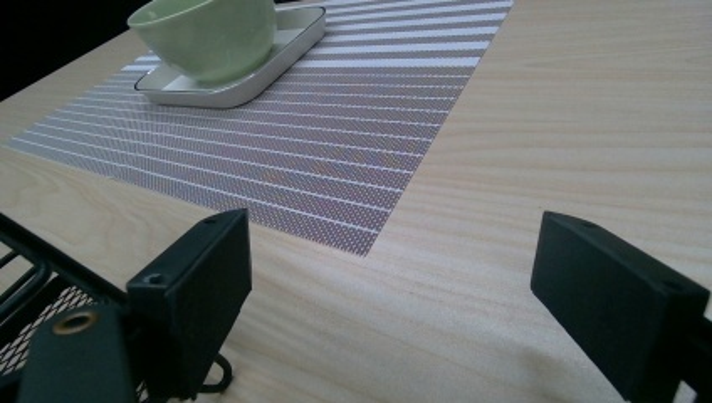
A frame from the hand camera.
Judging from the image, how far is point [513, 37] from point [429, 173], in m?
Around 0.133 meters.
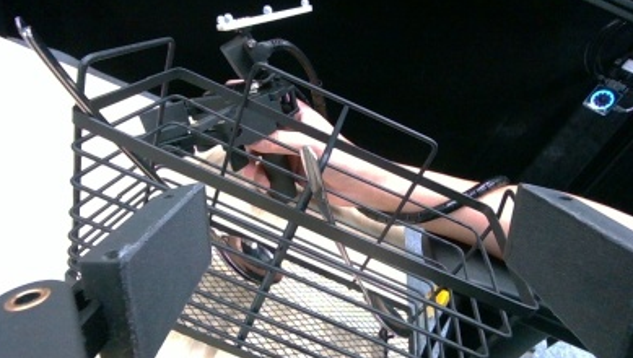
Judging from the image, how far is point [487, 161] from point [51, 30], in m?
Around 1.685 meters.
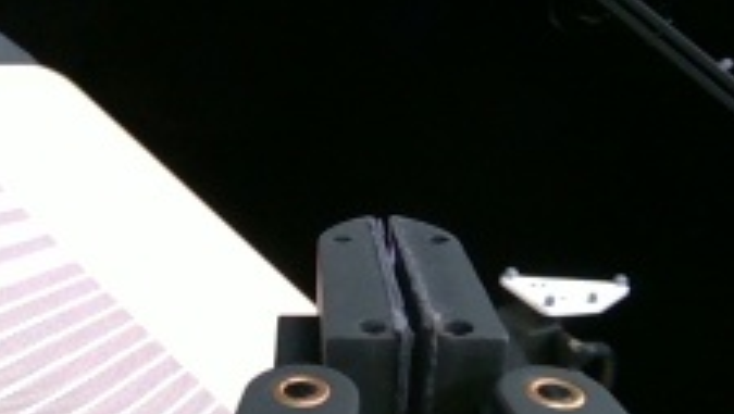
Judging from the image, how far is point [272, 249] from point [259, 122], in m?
Around 0.266 meters.
